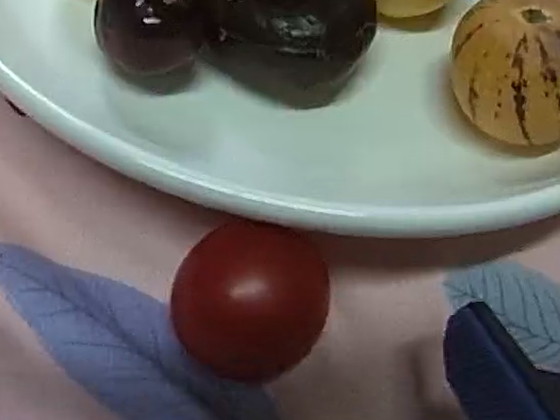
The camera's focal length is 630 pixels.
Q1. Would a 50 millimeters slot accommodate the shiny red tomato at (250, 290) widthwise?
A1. Yes.

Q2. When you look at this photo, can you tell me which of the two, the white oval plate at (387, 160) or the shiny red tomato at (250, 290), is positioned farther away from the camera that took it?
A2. The white oval plate.

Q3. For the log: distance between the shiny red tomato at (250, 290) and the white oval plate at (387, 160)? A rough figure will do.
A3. Around 6 centimeters.

